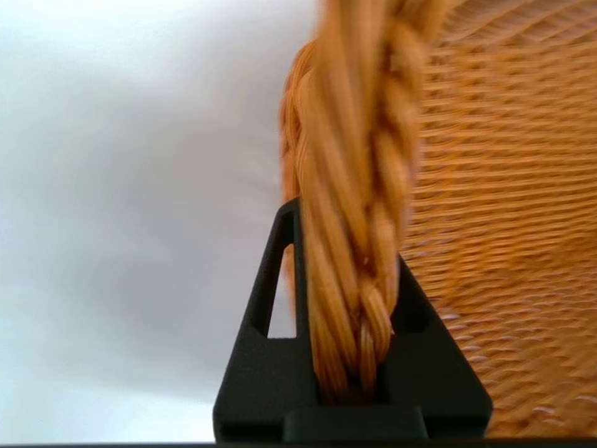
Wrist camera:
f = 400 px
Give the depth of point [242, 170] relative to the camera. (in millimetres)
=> 181 millimetres.
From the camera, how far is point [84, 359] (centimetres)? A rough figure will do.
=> 18 centimetres.
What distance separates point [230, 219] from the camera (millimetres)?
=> 187 millimetres.
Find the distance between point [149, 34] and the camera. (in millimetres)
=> 152 millimetres.
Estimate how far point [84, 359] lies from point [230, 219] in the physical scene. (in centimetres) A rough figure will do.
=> 9 centimetres.
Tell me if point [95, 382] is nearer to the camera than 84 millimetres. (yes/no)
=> No.
